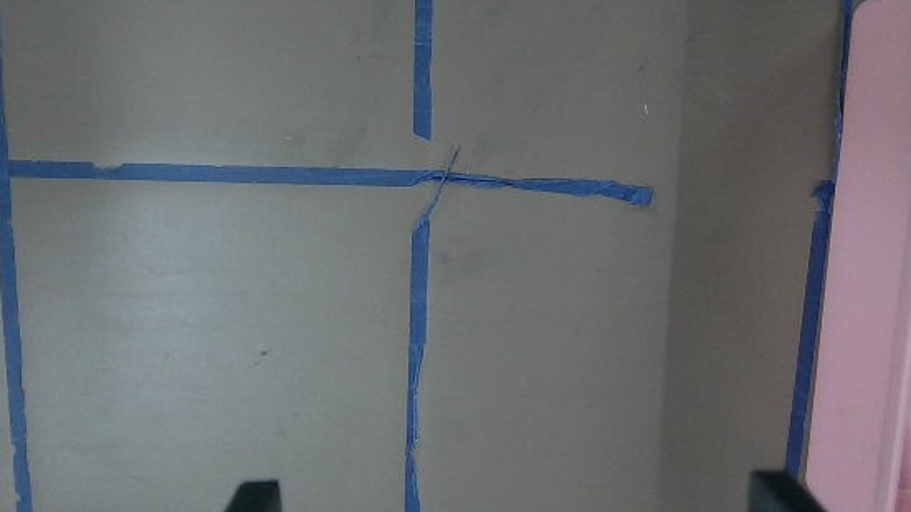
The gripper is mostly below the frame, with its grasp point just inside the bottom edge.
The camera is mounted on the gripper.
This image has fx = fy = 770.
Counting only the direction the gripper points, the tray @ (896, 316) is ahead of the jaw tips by 21.2 cm.
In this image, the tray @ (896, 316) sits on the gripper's right.
